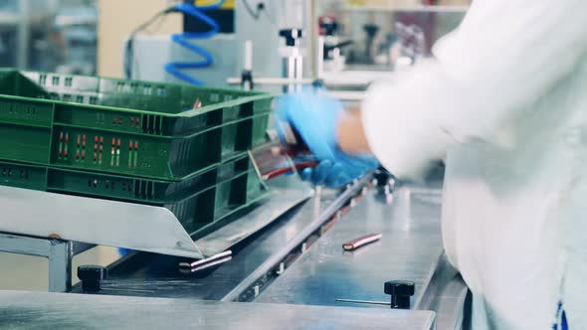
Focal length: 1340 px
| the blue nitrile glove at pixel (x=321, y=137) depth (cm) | 254.2 |
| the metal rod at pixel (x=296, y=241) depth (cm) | 275.0 |
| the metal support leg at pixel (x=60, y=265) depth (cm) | 240.5 |
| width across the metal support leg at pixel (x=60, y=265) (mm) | 39 |
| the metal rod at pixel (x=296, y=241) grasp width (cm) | 1.7 |
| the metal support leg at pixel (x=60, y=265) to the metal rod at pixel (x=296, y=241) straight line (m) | 0.548 |
